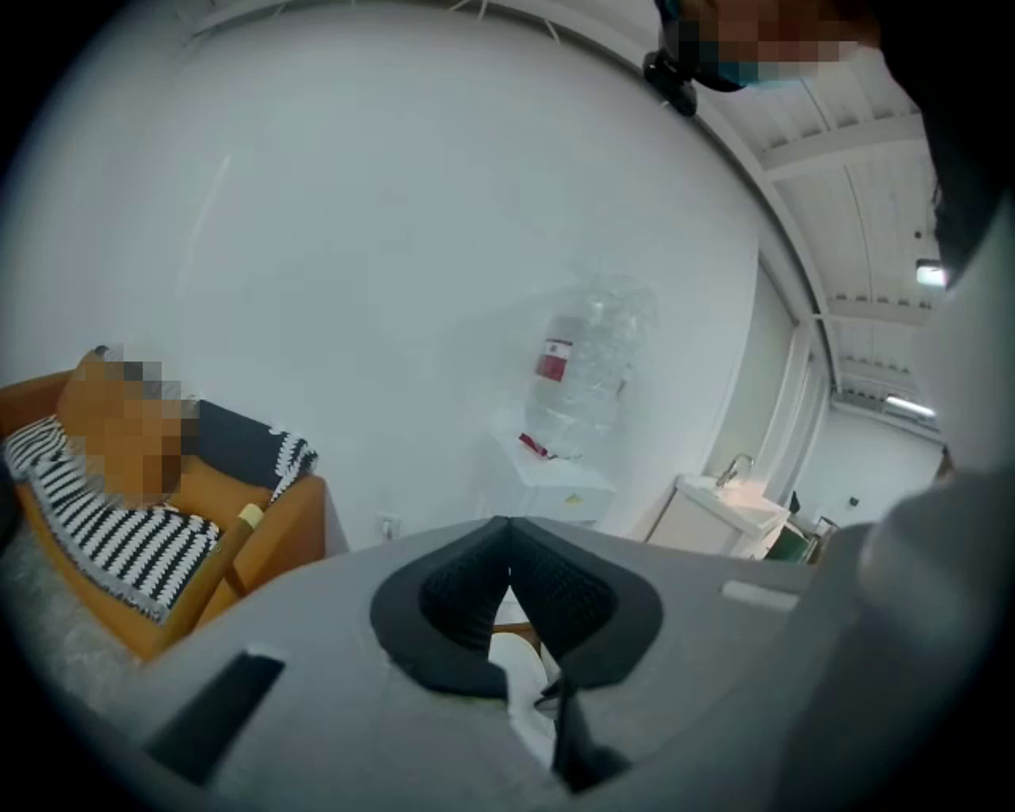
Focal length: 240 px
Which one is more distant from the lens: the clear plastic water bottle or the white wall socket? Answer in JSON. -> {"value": "white wall socket"}
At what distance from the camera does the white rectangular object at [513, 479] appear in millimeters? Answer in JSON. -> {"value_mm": 564}
